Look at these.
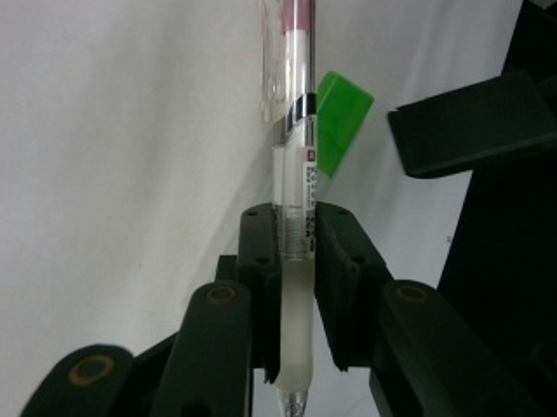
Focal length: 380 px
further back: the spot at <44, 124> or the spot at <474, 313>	The spot at <474, 313>
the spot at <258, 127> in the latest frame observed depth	16.8 cm
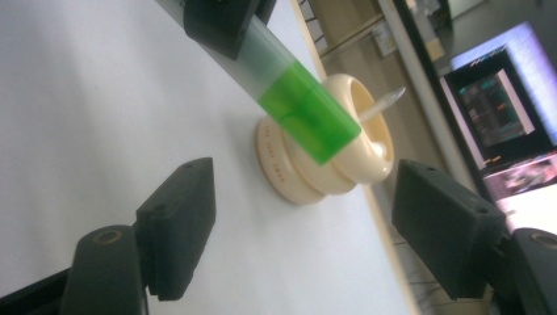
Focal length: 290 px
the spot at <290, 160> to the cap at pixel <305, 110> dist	13.3 cm
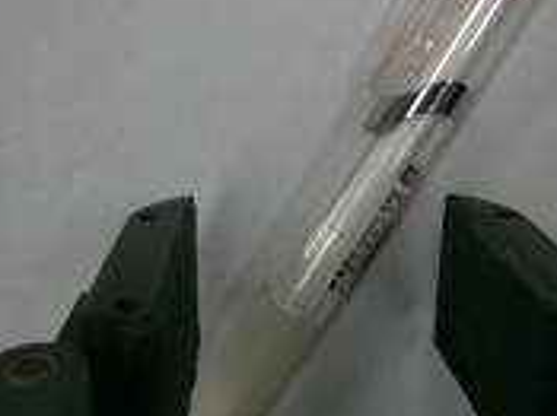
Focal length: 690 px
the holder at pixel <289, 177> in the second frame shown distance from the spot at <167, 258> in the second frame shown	18.6 cm
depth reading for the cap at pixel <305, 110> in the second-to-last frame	11.3 cm
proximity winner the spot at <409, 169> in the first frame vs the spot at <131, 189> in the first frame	The spot at <409, 169> in the first frame
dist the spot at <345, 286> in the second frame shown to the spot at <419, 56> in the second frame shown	100.4 cm
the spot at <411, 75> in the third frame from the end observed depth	18.3 cm
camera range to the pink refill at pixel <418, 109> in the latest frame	11.2 cm
